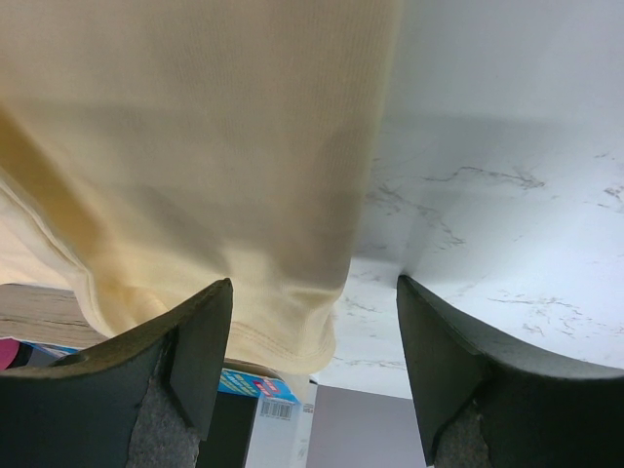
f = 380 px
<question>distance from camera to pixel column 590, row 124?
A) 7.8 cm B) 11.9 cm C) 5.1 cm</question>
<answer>A)</answer>
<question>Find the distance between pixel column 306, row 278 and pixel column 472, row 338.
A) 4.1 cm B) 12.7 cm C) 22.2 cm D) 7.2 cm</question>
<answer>D)</answer>
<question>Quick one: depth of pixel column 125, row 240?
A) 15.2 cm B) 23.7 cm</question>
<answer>A)</answer>
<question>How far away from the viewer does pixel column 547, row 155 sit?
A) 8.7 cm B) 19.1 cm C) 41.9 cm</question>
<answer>A)</answer>
